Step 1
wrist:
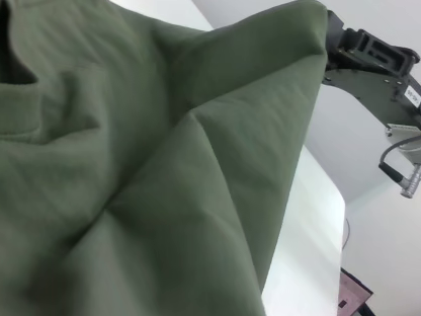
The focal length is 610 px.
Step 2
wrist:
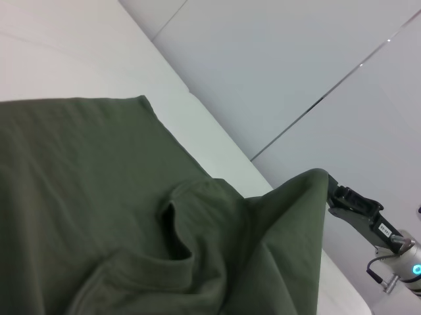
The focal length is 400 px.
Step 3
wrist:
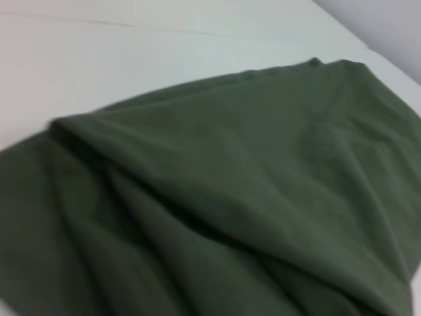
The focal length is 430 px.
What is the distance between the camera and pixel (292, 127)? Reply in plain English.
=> The depth is 41.4 centimeters.
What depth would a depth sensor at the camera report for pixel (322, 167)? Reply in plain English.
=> The depth is 37.0 centimeters.
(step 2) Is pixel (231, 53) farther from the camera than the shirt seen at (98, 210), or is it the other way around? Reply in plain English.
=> pixel (231, 53)
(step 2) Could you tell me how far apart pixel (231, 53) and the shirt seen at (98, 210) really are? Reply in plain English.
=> About 68.4 centimeters apart.
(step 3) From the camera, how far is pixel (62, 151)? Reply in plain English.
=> About 24.9 centimeters.
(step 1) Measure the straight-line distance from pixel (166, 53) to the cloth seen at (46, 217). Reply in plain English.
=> Around 27.2 centimeters.
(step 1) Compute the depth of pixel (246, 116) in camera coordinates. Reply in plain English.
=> Close to 37.7 centimeters.
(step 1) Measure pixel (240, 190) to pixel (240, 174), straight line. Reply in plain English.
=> Straight line: 0.9 centimeters.
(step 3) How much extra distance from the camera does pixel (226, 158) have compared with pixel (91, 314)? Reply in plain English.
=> Pixel (226, 158) sits 12.0 centimeters further back.
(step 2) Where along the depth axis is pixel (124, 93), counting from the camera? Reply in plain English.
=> It's roughly 59.8 centimeters from the lens.
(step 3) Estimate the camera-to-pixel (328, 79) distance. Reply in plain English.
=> About 52.3 centimeters from the camera.
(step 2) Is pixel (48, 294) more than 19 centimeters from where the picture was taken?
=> Yep
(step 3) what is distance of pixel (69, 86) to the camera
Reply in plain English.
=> Its depth is about 31.5 centimeters.
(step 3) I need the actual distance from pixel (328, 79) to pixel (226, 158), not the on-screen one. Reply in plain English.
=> approx 26.7 centimeters
